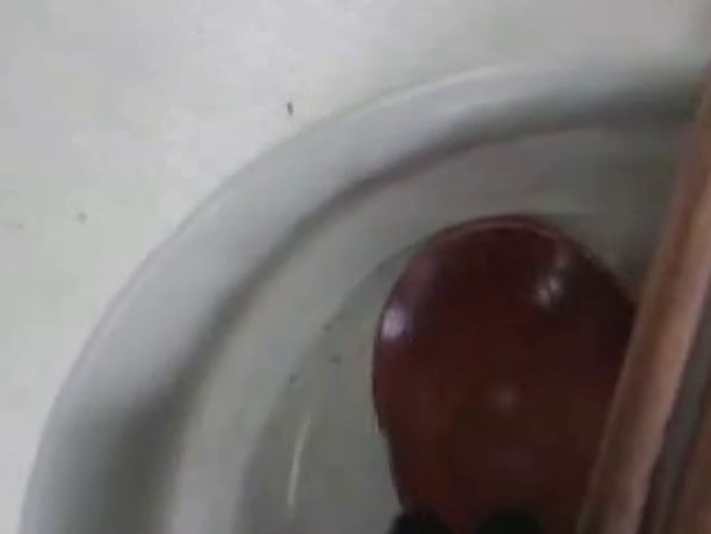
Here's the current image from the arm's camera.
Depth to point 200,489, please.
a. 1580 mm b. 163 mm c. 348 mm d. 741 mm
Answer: b. 163 mm
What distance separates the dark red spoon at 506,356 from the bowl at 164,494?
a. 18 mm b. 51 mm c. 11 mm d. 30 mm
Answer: b. 51 mm
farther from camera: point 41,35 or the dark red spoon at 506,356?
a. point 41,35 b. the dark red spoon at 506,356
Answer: a. point 41,35
